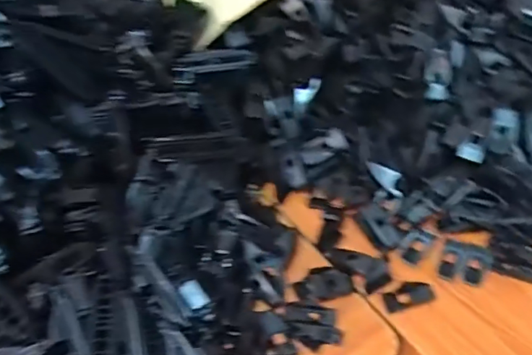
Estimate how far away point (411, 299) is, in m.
0.42
